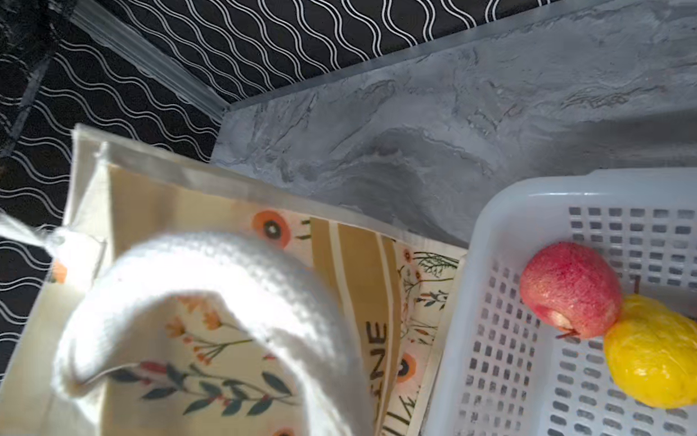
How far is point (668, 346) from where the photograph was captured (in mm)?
210

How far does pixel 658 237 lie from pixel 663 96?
5.96 inches

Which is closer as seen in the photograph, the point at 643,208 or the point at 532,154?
the point at 643,208

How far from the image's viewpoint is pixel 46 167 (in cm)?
61.0

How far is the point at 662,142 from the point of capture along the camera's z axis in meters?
0.301

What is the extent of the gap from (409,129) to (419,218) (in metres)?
0.115

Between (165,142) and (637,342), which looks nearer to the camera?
(637,342)

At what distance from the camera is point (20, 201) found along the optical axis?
0.583 m

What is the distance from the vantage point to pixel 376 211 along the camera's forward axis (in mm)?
453

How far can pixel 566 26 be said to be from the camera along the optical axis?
1.279 feet

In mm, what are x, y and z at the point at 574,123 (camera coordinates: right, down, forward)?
(203, -78, 348)

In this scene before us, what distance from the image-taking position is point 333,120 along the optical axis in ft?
1.844

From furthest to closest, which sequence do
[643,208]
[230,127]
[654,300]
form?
[230,127]
[654,300]
[643,208]

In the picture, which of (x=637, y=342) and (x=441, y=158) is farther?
(x=441, y=158)

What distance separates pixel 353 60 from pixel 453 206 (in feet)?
1.049

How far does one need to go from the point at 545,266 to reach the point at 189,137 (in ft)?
2.422

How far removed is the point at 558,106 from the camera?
0.364 meters

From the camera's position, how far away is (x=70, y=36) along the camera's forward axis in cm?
64.2

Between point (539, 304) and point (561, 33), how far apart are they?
0.907 ft

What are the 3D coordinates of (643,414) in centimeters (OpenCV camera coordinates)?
(19.9, 12.4, 24.5)

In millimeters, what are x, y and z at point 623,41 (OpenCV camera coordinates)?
(243, -144, 350)

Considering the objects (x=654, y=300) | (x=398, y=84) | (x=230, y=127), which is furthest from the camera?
(x=230, y=127)

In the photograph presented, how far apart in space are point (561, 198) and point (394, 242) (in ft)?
0.425
